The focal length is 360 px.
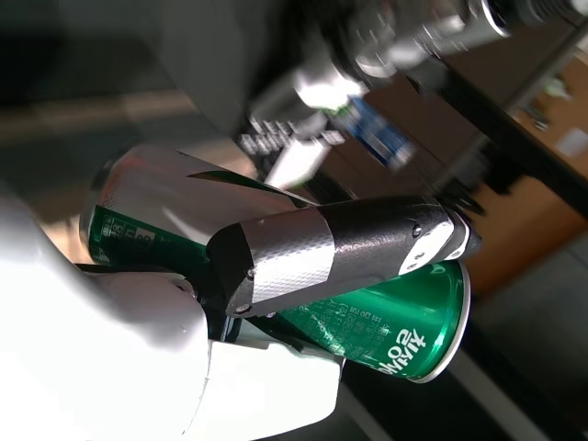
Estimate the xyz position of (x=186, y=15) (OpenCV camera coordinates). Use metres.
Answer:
(-0.085, -0.161, 0.278)

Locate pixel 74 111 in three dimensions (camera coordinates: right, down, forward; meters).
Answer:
(-0.165, -0.083, 0.266)

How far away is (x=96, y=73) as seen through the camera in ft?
0.847

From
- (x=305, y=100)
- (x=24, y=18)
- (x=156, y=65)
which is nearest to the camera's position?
(x=24, y=18)

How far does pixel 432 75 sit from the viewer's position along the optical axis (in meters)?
0.404

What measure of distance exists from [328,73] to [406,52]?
0.262 ft

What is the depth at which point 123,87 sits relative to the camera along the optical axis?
28.5 cm

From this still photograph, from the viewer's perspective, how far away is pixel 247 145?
0.496 metres

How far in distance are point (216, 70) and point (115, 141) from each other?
0.118 meters

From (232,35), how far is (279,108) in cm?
11.8

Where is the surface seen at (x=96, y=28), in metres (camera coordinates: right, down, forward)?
(-0.131, -0.127, 0.233)

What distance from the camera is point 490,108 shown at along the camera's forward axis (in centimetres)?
61.6

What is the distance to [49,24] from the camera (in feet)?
0.694

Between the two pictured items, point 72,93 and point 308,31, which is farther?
point 308,31

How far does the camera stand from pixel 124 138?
318 millimetres

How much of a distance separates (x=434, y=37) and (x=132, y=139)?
0.871 feet

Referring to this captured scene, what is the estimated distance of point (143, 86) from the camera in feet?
0.981

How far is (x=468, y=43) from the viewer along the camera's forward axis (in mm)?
265

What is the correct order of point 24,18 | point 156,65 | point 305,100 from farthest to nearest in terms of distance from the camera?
point 305,100 → point 156,65 → point 24,18

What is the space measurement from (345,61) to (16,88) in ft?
0.826

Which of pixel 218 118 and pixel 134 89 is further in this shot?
pixel 218 118

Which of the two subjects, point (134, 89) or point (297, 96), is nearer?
point (134, 89)

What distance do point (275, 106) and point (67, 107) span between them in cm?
22.9
